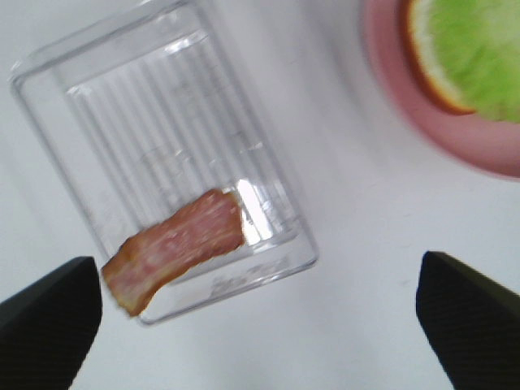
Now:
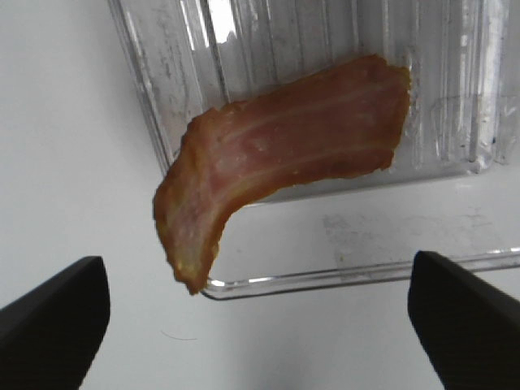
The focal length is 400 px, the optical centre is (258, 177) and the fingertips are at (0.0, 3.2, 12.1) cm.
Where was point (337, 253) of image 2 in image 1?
[213, 291]
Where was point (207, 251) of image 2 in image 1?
[141, 301]
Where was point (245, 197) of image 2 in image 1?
[169, 276]
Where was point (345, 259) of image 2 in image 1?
[216, 292]
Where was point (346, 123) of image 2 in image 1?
[212, 225]
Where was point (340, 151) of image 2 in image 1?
[213, 241]
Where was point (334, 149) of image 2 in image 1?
[210, 240]
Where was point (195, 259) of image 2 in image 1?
[132, 300]
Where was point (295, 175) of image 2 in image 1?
[195, 258]
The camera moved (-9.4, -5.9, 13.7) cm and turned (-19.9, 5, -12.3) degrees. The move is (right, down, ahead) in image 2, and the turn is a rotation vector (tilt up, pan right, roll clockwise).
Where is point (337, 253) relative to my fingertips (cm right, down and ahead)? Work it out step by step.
Match in image 1: (213, 291)
Lens distortion: small
With the camera's turn undone = (213, 291) rotated by (19.9, -5, 12.3) degrees = (171, 135)
Disparity in x = 171 − 337 = -166 px
Pixels from centre = 171 − 258 = -87 px
Depth = (focal length × move right − pixels from centre × move ahead) / disparity = (400 × (-9.4) − (-87) × 13.7) / (-166) = (-3760 − (-1191.9)) / (-166) = -2568.1 / (-166) = 15.5 cm
Right of the camera = (x − centre x) × depth / focal length = (337 − 258) × 15.5 / 400 = 3.1 cm
Down from the camera = (y − centre y) × depth / focal length = (253 − 177) × 15.5 / 400 = 2.9 cm
Offset = (right, down, depth) − fingertips = (3.1, 2.9, 15.5) − (0.0, 3.2, 12.1) = (3.1, -0.3, 3.4) cm
If I closed now, would that point be between the fingertips? no
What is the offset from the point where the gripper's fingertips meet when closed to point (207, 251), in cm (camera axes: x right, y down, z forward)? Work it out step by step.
Match in image 1: (141, 301)
Lens distortion: small
With the camera's turn undone = (141, 301) rotated by (19.9, -5, 12.3) degrees = (98, 130)
Disparity in y = 130 − 251 = -121 px
Pixels from centre = 130 − 177 = -47 px
Depth = (focal length × move down − pixels from centre × move ahead) / disparity = (400 × (-5.9) − (-47) × 13.7) / (-121) = (-2360 − (-643.9)) / (-121) = -1716.1 / (-121) = 14.2 cm
Right of the camera = (x − centre x) × depth / focal length = (207 − 258) × 14.2 / 400 = -1.8 cm
Down from the camera = (y − centre y) × depth / focal length = (251 − 177) × 14.2 / 400 = 2.6 cm
Offset = (right, down, depth) − fingertips = (-1.8, 2.6, 14.2) − (0.0, 3.2, 12.1) = (-1.8, -0.6, 2.1) cm
If I closed now, would that point be between the fingertips? no
